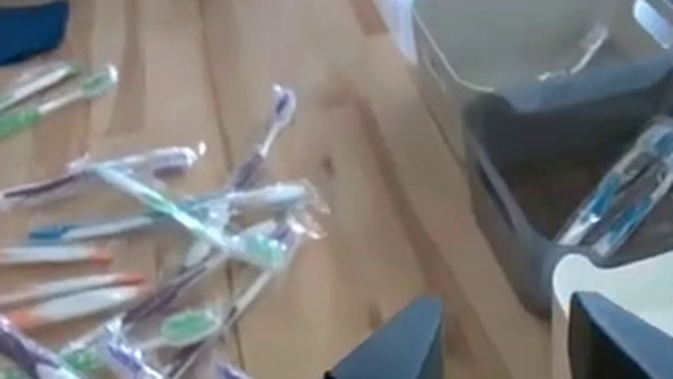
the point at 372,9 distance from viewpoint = 66.6 cm.
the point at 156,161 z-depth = 53.1 cm.
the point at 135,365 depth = 38.8 cm.
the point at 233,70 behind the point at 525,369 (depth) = 23.8 cm.
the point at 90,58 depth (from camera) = 64.4 cm.
